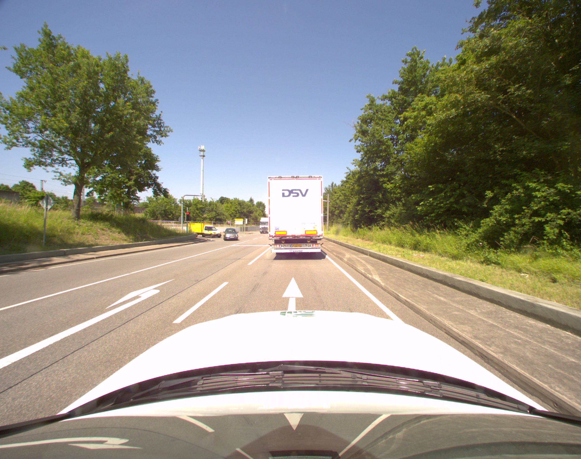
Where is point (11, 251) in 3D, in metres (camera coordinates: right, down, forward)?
(-12.83, 1.02, 9.87)

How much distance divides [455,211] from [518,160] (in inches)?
106

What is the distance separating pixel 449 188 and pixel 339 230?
57.6ft

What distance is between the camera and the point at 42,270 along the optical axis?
8121 millimetres

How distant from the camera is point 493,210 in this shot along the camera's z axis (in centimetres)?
628

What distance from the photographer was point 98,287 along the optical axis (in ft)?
18.7

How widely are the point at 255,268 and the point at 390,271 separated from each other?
4691 millimetres

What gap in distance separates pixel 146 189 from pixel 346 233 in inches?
1032

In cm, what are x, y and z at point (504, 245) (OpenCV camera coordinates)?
(608, 49, 631)

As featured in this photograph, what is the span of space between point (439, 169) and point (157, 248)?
18074 mm

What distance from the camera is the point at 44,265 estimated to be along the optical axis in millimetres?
8600

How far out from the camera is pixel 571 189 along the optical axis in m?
5.11

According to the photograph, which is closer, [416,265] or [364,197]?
[416,265]

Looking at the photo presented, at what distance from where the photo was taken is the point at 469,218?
9.19 meters

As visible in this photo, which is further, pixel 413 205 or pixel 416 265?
pixel 413 205

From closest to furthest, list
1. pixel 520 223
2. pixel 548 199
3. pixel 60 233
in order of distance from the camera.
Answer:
pixel 548 199 < pixel 520 223 < pixel 60 233

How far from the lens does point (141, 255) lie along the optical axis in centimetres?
1263

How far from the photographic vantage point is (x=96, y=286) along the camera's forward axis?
5.79 m

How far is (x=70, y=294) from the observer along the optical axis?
5075 millimetres

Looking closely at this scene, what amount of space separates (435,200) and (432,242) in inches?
83.3

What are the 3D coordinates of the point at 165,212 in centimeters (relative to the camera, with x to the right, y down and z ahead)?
(-3244, -396, 5475)

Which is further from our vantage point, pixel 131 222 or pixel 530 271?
pixel 131 222

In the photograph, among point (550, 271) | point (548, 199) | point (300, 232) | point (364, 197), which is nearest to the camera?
point (550, 271)
